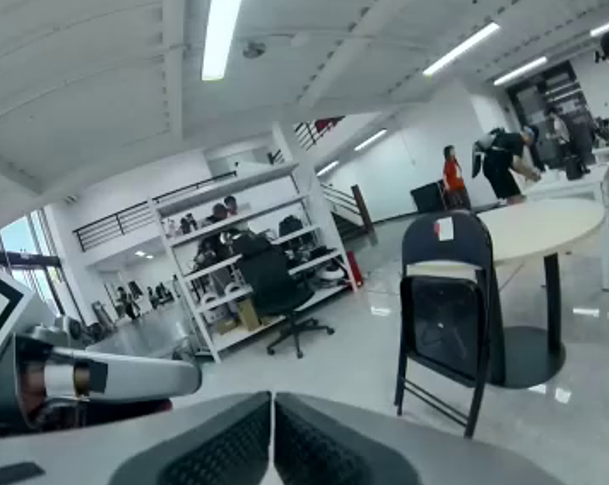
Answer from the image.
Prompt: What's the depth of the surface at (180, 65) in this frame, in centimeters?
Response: 182.2

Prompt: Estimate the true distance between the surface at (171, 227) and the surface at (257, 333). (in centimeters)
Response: 163.5

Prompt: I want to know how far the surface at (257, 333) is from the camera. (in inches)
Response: 119.5

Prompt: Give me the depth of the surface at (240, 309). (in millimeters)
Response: 2722

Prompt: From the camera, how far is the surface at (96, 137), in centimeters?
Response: 228.3

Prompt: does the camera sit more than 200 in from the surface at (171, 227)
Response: nope

